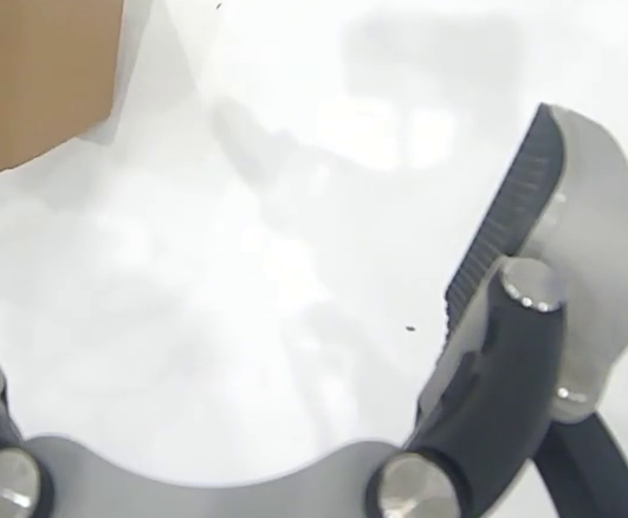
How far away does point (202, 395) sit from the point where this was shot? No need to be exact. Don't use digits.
two hundred ninety-eight millimetres
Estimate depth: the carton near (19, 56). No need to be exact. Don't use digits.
two hundred millimetres
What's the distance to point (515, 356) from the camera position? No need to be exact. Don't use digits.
seventy-six millimetres
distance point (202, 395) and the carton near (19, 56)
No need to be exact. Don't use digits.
one hundred eighty-four millimetres
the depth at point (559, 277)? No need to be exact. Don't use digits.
eighty-one millimetres
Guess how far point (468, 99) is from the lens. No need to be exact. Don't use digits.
two hundred forty-seven millimetres
